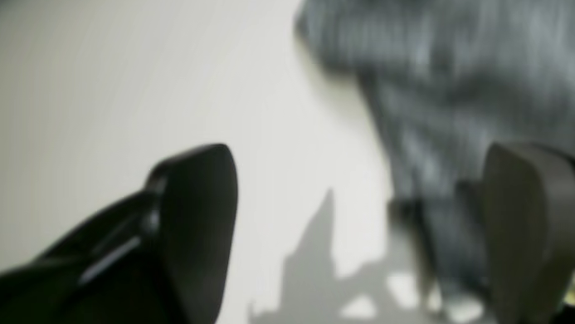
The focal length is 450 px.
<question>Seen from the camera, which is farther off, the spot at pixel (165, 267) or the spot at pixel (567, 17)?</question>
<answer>The spot at pixel (567, 17)</answer>
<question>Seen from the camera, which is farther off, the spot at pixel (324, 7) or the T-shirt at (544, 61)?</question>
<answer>The spot at pixel (324, 7)</answer>
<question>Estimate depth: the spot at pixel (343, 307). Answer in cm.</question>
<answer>24.7 cm</answer>
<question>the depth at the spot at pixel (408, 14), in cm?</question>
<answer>27.2 cm</answer>
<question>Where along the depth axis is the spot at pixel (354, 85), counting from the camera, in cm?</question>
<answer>28.3 cm</answer>
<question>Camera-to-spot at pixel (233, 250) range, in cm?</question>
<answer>29.6 cm</answer>
